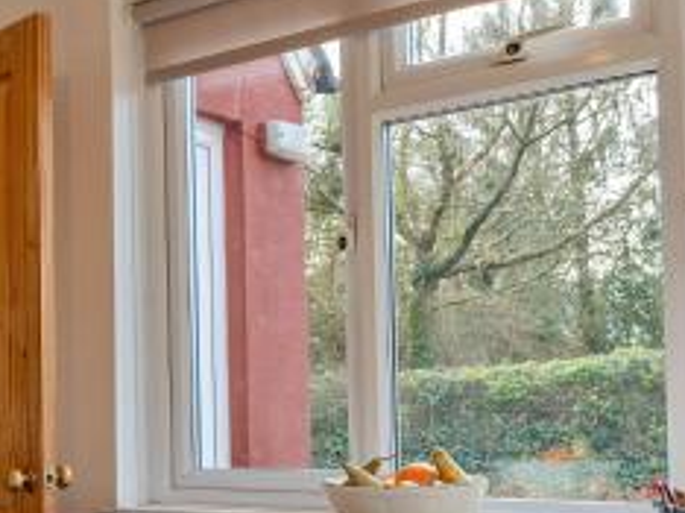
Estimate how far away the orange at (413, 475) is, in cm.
175.9
